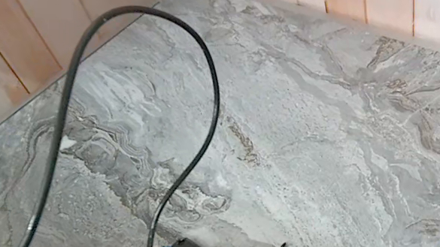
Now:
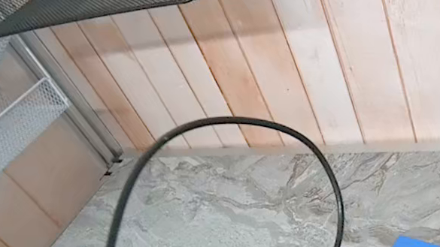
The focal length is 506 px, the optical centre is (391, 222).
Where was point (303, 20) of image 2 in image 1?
out of view
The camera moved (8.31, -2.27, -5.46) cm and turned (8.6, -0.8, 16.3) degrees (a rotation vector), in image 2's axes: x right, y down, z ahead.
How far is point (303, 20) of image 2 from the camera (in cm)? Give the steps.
Same point in image 1: out of view, so can't triangulate
Depth by eye: about 60.7 cm
